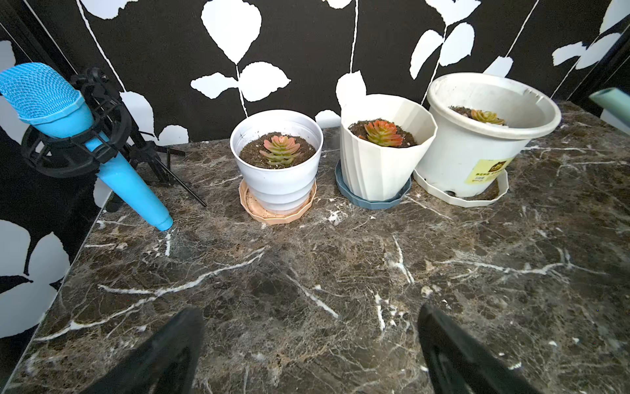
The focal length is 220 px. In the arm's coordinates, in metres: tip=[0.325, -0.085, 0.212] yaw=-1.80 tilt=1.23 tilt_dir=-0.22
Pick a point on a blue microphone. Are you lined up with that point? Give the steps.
Blue microphone: pixel (49, 104)
Spot straight below the gripper: (312, 377)
Offset right in the image ≈ -0.230 m
Offset up in the image ≈ 0.158 m
Image right, in the arm's axes = (cos(yaw), sin(yaw)) = (cos(-1.80), sin(-1.80)) = (-0.227, -0.974)
Image up, in the arm's axes = (-sin(yaw), cos(yaw)) = (0.974, -0.227)
Move = offset right × image right + offset up × image up = -0.230 × (-0.227, -0.974) + 0.158 × (0.974, -0.227) = (0.206, 0.188) m
Goal = tip + move = (0.325, -0.085) + (0.206, 0.188) = (0.531, 0.103) m
Distance to move = √(0.206² + 0.188²) = 0.279 m
Lined up (within 0.02 m)? 0.279 ≥ 0.02, so no
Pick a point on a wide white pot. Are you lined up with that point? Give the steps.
Wide white pot: pixel (281, 187)
Spot straight below the gripper: (312, 377)
Offset right in the image ≈ -0.040 m
Offset up in the image ≈ 0.179 m
Image right, in the arm's axes = (cos(yaw), sin(yaw)) = (cos(-1.80), sin(-1.80)) = (-0.227, -0.974)
Image up, in the arm's axes = (-sin(yaw), cos(yaw)) = (0.974, -0.227)
Move = offset right × image right + offset up × image up = -0.040 × (-0.227, -0.974) + 0.179 × (0.974, -0.227) = (0.183, -0.002) m
Goal = tip + move = (0.325, -0.085) + (0.183, -0.002) = (0.508, -0.087) m
Distance to move = √(0.183² + (-0.002)²) = 0.183 m
Lined up (within 0.02 m)? 0.183 ≥ 0.02, so no
